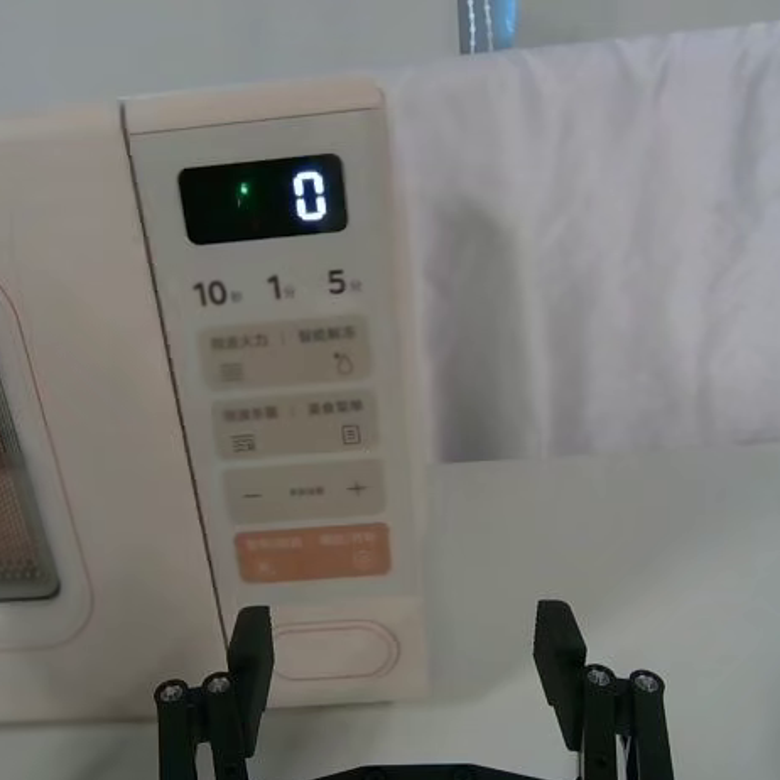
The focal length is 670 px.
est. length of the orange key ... 2.3 inches.
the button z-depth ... 10.5 inches.
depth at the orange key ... 9.9 inches.
